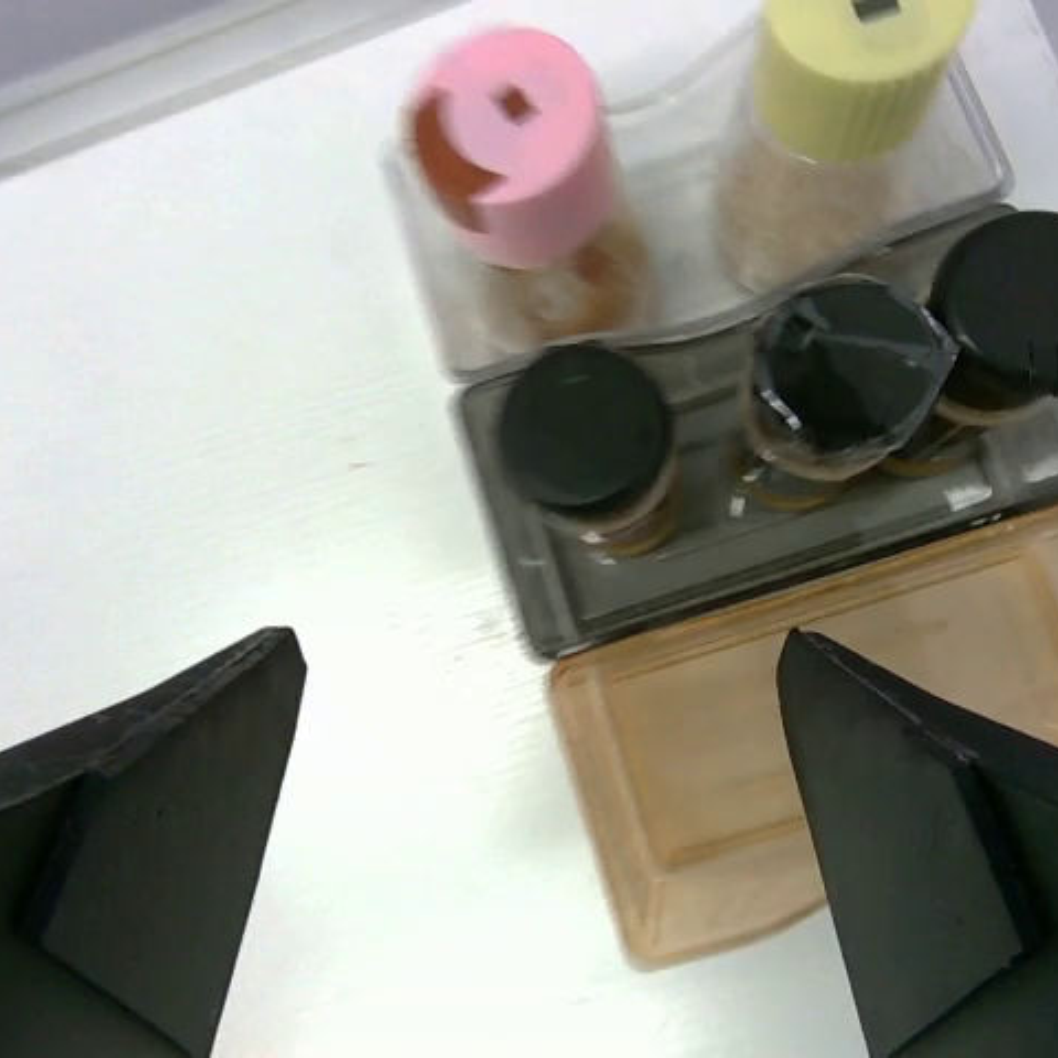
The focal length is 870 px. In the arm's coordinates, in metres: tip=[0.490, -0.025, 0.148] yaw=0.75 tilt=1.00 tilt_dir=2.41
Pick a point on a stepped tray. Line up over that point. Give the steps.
Stepped tray: pixel (512, 578)
Where the gripper would land: (583, 648)
Error right in the image ≈ -0.018 m
Error up in the image ≈ 0.018 m
Image right, in the arm's axes = (cos(yaw), sin(yaw)) = (cos(0.75), sin(0.75)) = (0.732, 0.682)
Image up, in the arm's axes = (-sin(yaw), cos(yaw)) = (-0.682, 0.732)
Move = error right · image right + error up · image up = -0.018 · (0.732, 0.682) + 0.018 · (-0.682, 0.732) = (-0.025, 0.001) m
Goal = tip + move = (0.490, -0.025) + (-0.025, 0.001) = (0.465, -0.024) m
Distance to move = √((-0.025)² + 0.001²) = 0.025 m
Lined up to begin with (within 0.02 m)? 0.025 ≥ 0.02, so no
